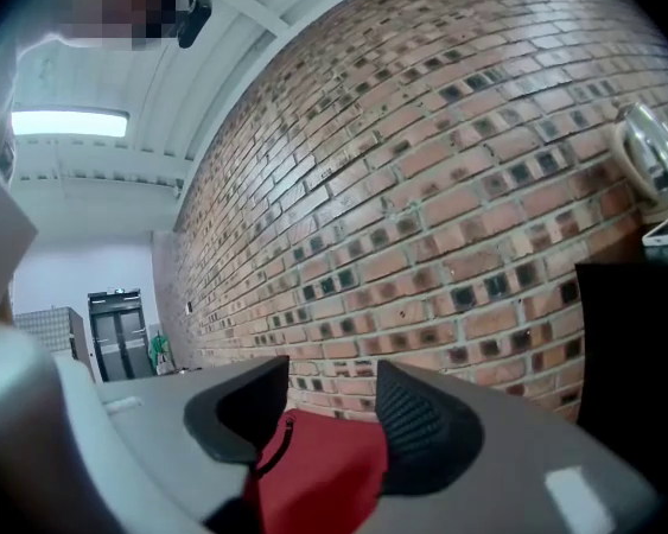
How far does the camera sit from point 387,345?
1.561 ft

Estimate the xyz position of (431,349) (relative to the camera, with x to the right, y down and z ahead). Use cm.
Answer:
(25.4, 21.5, 40.8)

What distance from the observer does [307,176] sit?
1.968ft

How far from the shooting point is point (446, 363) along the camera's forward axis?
1.262 feet

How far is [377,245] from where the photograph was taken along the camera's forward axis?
480 mm

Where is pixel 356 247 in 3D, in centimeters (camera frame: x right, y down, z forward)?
(6.6, -5.7, 51.7)

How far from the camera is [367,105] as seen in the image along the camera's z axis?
45.3 centimetres

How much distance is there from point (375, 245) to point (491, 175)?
1.119 ft

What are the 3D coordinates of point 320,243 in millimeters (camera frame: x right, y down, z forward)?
(-43, -77, 589)

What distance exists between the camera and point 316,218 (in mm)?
592

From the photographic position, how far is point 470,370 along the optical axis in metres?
0.349

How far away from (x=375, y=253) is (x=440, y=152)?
316mm

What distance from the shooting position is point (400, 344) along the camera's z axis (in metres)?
0.454

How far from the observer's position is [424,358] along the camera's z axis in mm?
417
